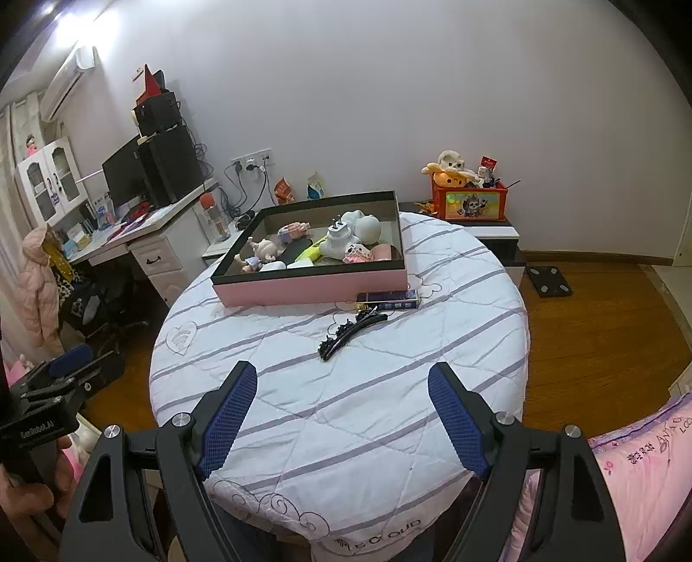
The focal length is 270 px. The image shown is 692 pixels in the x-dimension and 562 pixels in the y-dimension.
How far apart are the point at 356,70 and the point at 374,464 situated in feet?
4.40

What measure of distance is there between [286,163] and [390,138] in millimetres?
540

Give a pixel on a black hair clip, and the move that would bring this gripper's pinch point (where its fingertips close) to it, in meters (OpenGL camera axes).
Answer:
(350,330), offset (0.011, -0.003, -0.180)

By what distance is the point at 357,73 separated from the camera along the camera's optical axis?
0.88 metres

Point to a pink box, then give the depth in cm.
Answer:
(303, 288), 35.4 cm

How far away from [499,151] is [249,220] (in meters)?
1.33

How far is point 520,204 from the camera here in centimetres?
116.3

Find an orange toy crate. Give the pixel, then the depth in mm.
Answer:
[469, 201], 998 mm

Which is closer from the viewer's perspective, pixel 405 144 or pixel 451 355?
pixel 451 355

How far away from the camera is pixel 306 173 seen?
125.9 centimetres

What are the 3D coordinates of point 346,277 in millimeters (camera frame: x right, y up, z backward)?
(7, 24, -335)

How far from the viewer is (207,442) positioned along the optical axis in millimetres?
65

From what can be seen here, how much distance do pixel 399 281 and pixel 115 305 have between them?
178.0cm

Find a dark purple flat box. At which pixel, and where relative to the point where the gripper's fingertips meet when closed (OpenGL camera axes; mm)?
(388, 299), offset (58, 32, -200)

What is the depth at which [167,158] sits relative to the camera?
3.143ft

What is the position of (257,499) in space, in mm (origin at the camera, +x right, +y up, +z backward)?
(-76, -187, -185)

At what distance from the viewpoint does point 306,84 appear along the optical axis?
3.077 ft

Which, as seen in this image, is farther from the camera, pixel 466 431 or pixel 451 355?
pixel 451 355

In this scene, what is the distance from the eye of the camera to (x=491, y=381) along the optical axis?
9.00 inches

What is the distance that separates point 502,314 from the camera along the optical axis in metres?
0.28

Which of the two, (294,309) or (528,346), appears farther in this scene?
(294,309)
